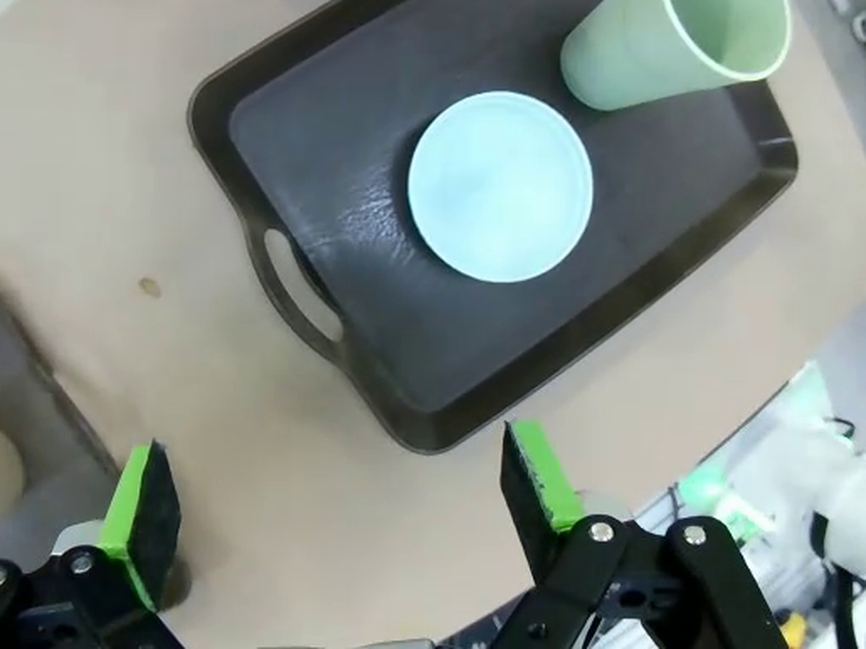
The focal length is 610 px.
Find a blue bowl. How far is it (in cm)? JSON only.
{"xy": [500, 187], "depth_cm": 35.4}
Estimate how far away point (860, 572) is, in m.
0.395
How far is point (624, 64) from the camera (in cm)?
31.9
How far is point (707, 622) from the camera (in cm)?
7.4
